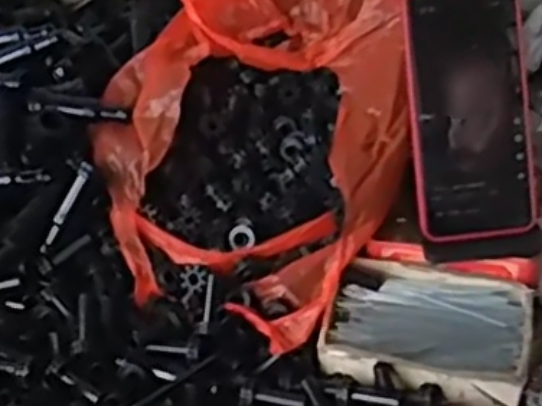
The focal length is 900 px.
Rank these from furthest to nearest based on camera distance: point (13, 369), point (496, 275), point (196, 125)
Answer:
point (196, 125)
point (496, 275)
point (13, 369)

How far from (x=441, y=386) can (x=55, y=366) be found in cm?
23.1

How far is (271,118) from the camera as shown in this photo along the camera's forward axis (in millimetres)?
674

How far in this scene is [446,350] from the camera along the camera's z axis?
0.56m

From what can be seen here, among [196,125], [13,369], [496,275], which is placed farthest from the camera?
[196,125]

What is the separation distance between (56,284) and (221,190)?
0.12 m

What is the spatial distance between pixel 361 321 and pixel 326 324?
0.03 meters

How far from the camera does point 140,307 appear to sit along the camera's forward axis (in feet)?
1.93

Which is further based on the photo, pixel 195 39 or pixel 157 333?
pixel 195 39

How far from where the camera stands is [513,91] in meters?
0.58

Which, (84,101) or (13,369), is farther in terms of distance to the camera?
(84,101)

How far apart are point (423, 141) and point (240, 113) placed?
152 millimetres

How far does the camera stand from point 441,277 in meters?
0.60

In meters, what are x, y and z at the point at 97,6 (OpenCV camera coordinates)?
(-0.156, -0.177, 0.816)

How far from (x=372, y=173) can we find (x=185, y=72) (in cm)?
15.2

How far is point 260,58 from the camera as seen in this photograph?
675 mm

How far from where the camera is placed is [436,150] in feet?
1.90

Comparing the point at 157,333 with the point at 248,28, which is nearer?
the point at 157,333

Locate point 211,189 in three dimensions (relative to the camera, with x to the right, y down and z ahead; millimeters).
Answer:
(-41, -10, 629)

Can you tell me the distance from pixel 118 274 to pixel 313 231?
0.426ft

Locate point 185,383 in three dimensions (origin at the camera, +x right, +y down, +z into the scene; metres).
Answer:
(-0.050, 0.106, 0.537)

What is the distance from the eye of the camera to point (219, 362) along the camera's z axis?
559mm

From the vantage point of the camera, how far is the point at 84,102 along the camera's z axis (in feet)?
2.11
